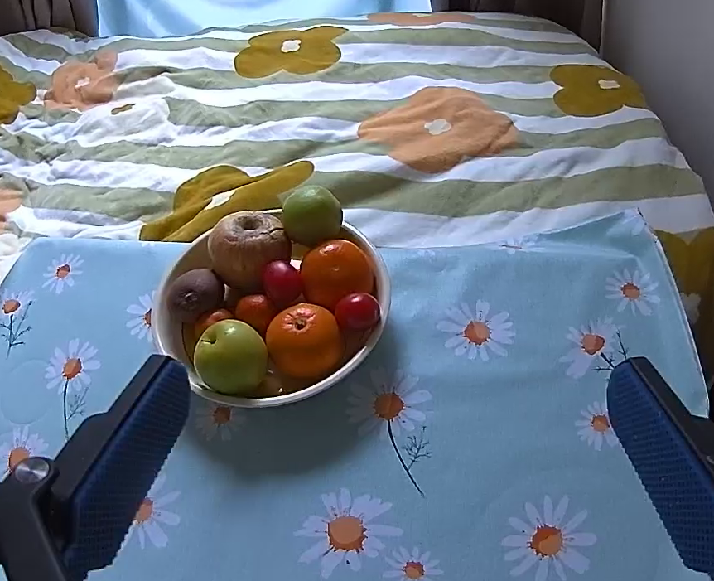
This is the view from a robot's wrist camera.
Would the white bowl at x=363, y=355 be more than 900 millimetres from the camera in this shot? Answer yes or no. No.
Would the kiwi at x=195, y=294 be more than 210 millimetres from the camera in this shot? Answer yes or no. Yes.
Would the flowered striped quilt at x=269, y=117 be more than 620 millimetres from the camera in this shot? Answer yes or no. Yes.
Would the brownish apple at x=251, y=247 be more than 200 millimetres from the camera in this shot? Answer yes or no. Yes.
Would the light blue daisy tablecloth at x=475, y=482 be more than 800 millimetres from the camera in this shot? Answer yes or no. No.
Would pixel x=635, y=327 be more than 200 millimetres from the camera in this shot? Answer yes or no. Yes.
